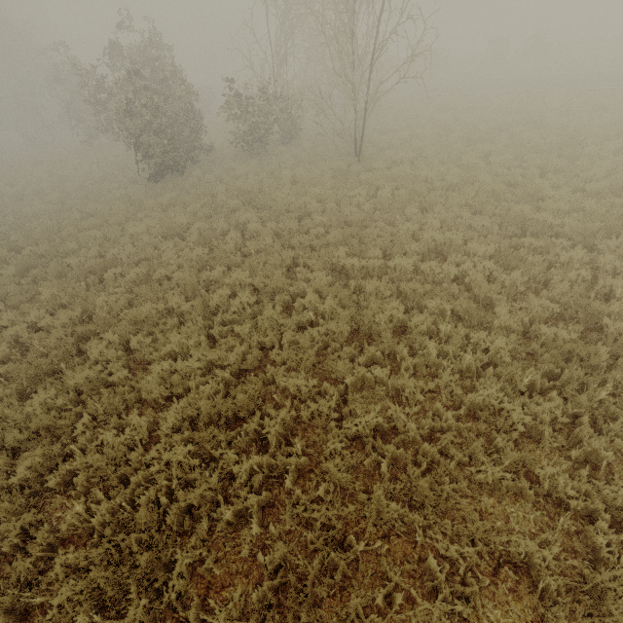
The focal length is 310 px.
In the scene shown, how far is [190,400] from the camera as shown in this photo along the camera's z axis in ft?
18.2

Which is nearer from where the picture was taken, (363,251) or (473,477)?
(473,477)

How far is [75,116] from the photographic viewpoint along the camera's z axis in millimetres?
26766

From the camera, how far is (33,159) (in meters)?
29.2

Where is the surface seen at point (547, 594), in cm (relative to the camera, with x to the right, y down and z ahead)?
(248, 297, 327)

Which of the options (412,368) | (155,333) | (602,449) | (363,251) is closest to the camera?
(602,449)

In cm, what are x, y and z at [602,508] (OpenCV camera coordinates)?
(339, 230, 363)

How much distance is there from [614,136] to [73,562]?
2123 cm

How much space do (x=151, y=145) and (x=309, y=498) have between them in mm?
17353

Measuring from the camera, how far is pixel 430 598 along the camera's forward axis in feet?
11.4

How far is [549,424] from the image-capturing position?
4629 mm

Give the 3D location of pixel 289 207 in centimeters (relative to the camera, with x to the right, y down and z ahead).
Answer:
(-88, -415, 1247)

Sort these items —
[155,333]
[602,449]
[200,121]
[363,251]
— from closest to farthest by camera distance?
[602,449] < [155,333] < [363,251] < [200,121]

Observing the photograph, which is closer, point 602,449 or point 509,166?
point 602,449

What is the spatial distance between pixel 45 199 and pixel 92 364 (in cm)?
1564

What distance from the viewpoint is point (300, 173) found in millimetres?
14062

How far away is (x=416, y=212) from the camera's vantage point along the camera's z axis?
1024cm

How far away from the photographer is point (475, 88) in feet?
84.8

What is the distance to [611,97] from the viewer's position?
16594mm

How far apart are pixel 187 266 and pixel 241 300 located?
286cm

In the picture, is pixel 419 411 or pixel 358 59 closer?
pixel 419 411

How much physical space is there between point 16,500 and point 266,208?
34.8 feet
